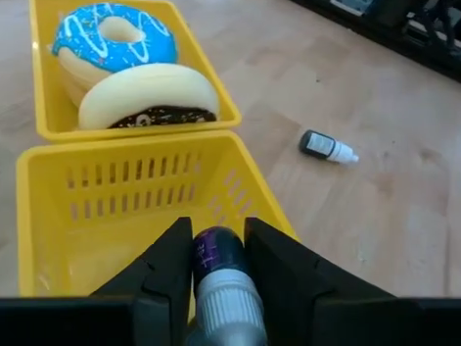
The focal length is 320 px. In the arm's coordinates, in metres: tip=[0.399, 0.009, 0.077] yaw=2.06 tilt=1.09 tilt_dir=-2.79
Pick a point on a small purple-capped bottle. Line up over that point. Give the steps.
Small purple-capped bottle: pixel (219, 271)
Going straight down, the gripper lands at: (167, 306)
Offset right in the image ≈ -0.006 m (measured parallel to the ground, though from here the point appears right of the landing spot)
Offset up in the image ≈ -0.023 m (measured parallel to the ground, though from here the point appears above the landing spot)
Image right, in the arm's axes = (cos(yaw), sin(yaw)) = (cos(2.06), sin(2.06)) = (-0.470, 0.883)
Image up, in the arm's axes = (-sin(yaw), cos(yaw)) = (-0.883, -0.470)
Move = offset right · image right + offset up · image up = -0.006 · (-0.470, 0.883) + (-0.023) · (-0.883, -0.470) = (0.023, 0.006) m
New position = tip + move = (0.399, 0.009) + (0.023, 0.006) = (0.422, 0.015) m
Length of the move = √(0.023² + 0.006²) = 0.024 m
Lined up before the move (within 0.02 m)? 0.024 ≥ 0.02, so no
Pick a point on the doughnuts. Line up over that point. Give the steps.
Doughnuts: pixel (108, 37)
Going straight down, the gripper lands at: (167, 306)
Offset right in the image ≈ -0.060 m
Offset up in the image ≈ 0.146 m
Image right, in the arm's axes = (cos(yaw), sin(yaw)) = (cos(2.06), sin(2.06)) = (-0.470, 0.883)
Image up, in the arm's axes = (-sin(yaw), cos(yaw)) = (-0.883, -0.470)
Move = offset right · image right + offset up · image up = -0.060 · (-0.470, 0.883) + 0.146 · (-0.883, -0.470) = (-0.101, -0.122) m
New position = tip + move = (0.399, 0.009) + (-0.101, -0.122) = (0.298, -0.113) m
Length of the move = √((-0.101)² + (-0.122)²) = 0.158 m
Lined up before the move (within 0.02 m)? 0.158 ≥ 0.02, so no
